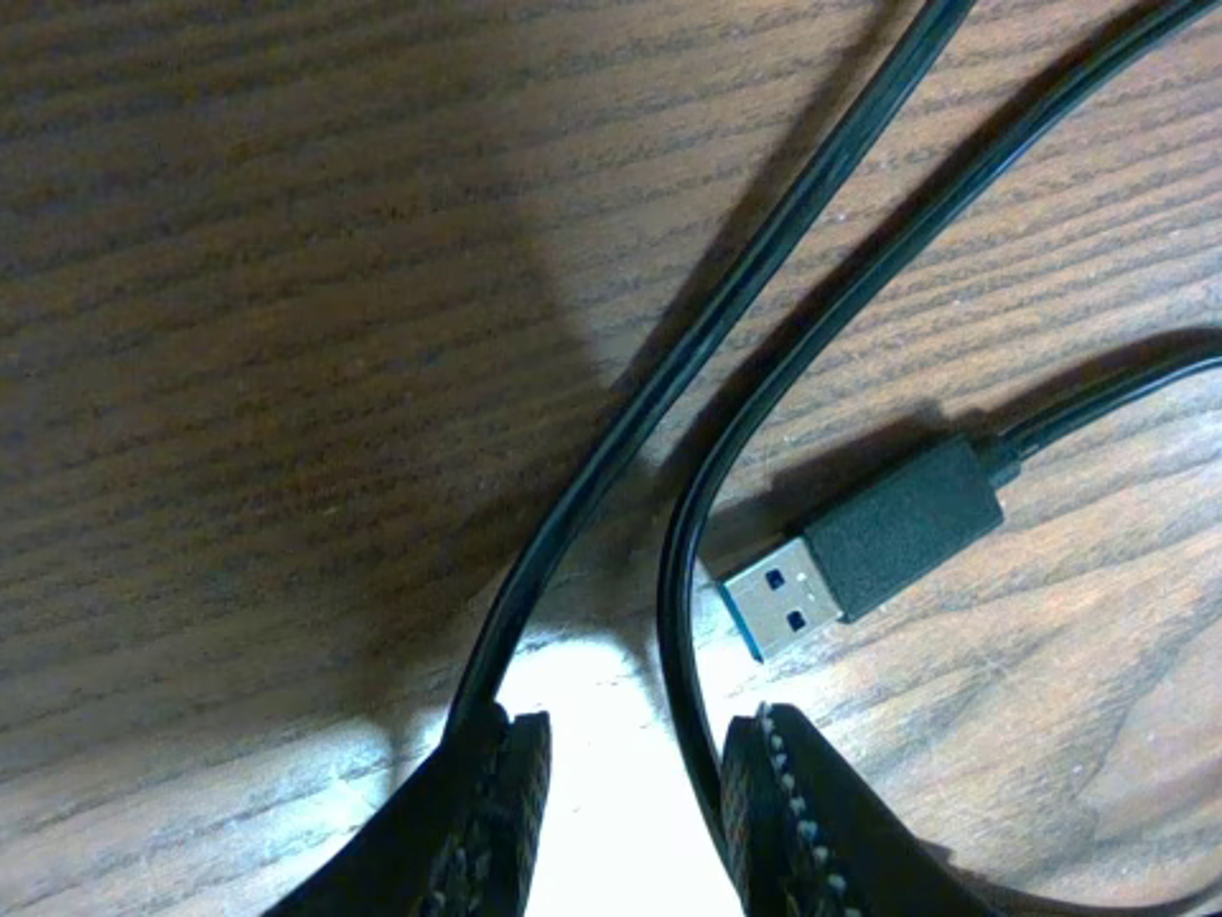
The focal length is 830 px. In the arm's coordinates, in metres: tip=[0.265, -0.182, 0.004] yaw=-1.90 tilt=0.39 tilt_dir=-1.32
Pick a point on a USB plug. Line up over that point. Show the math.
USB plug: at (874, 548)
Where the gripper would land: (591, 685)
Error right in the image ≈ 0.037 m
Error up in the image ≈ 0.018 m
Image right, in the arm's axes = (cos(yaw), sin(yaw)) = (cos(-1.90), sin(-1.90)) = (-0.323, -0.946)
Image up, in the arm's axes = (-sin(yaw), cos(yaw)) = (0.946, -0.323)
Move = error right × image right + error up × image up = 0.037 × (-0.323, -0.946) + 0.018 × (0.946, -0.323) = (0.005, -0.041) m
Goal = tip + move = (0.265, -0.182) + (0.005, -0.041) = (0.270, -0.223) m
Distance to move = √(0.005² + (-0.041)²) = 0.041 m
Already lined up (within 0.02 m)? 0.041 ≥ 0.02, so no
